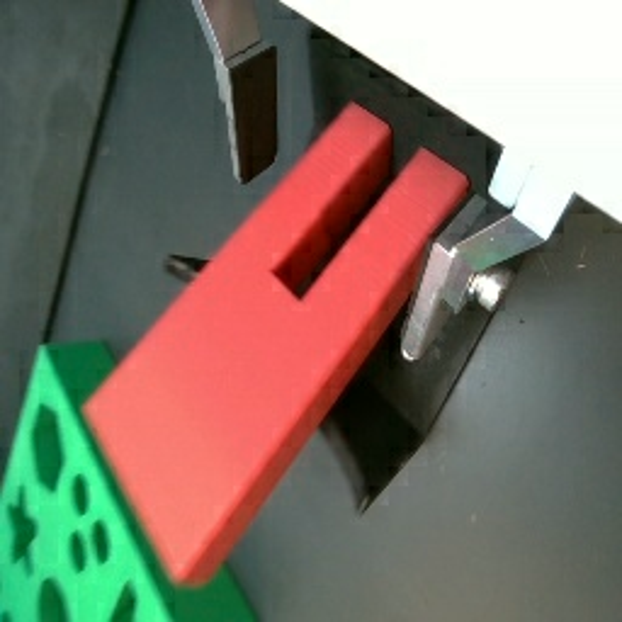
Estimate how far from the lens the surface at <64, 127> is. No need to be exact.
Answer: roughly 32 cm
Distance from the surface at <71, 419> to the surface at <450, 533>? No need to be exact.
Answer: roughly 26 cm
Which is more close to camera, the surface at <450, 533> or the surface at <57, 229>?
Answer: the surface at <450, 533>
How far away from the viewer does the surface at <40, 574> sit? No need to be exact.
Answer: roughly 30 cm
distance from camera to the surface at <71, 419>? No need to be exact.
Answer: roughly 27 cm
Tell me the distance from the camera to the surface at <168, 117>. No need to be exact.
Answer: roughly 29 cm
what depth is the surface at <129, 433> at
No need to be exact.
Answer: roughly 13 cm
